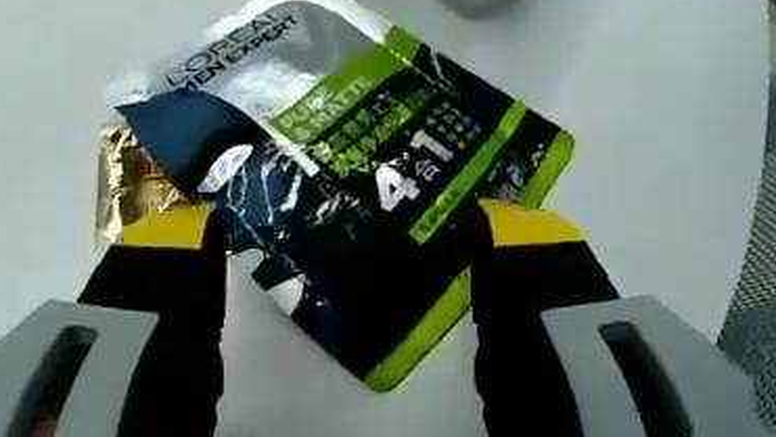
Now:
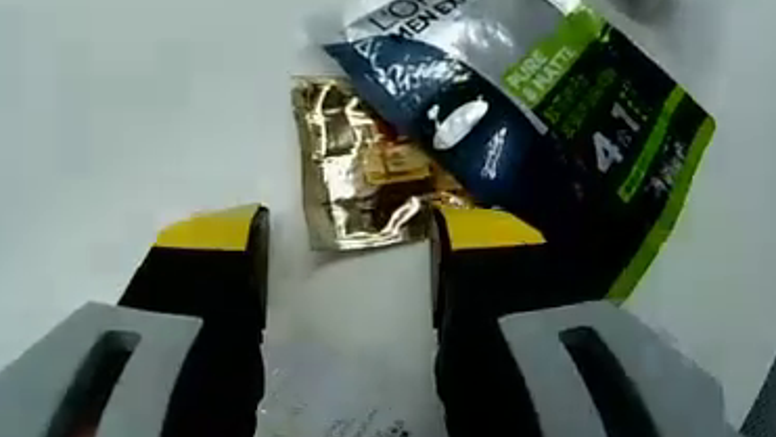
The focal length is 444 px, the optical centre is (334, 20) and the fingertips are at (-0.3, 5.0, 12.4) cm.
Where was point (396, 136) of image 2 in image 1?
[168, 183]
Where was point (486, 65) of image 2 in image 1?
[259, 109]
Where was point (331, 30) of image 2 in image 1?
[132, 91]
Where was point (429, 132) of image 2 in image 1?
[196, 178]
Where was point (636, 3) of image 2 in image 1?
[460, 3]
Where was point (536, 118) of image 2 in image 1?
[306, 158]
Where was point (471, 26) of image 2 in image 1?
[255, 71]
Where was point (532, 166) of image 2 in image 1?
[297, 208]
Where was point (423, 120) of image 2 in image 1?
[191, 167]
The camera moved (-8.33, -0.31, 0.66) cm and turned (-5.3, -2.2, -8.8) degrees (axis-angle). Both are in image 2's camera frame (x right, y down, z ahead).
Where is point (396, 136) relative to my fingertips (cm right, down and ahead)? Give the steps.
In image 1: (168, 183)
Lens distortion: too large to triangulate
Depth by eye: about 14.5 cm
Right of the camera = (x - centre x) * depth / focal length = (396 - 334) * 14.5 / 444 = 2.0 cm
Down from the camera = (y - centre y) * depth / focal length = (136 - 20) * 14.5 / 444 = 3.8 cm
Offset = (right, down, depth) - fingertips = (2.0, 3.8, 14.5) - (-0.3, 5.0, 12.4) = (2.3, -1.2, 2.1) cm
Between the fingers? no
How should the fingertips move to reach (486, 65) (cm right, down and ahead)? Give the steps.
In image 1: (259, 109)
Lens distortion: small
Corrected for the turn = (259, 109) rotated by (5.3, 2.2, 8.8) degrees = (268, 56)
Shift in x = 268 - 486 = -218 px
Pixels from centre = 268 - 334 = -66 px
Depth = (focal length * move right - pixels from centre * move ahead) / shift = (444 * (-8.33) - (-66) * 0.66) / (-218) = (-3698.52 - (-43.56)) / (-218) = -3654.96 / (-218) = 16.8 cm
Right of the camera: about 6.0 cm
Down from the camera: about 1.8 cm
Offset = (right, down, depth) - fingertips = (6.0, 1.8, 16.8) - (-0.3, 5.0, 12.4) = (6.3, -3.2, 4.4) cm
Between the fingers? no
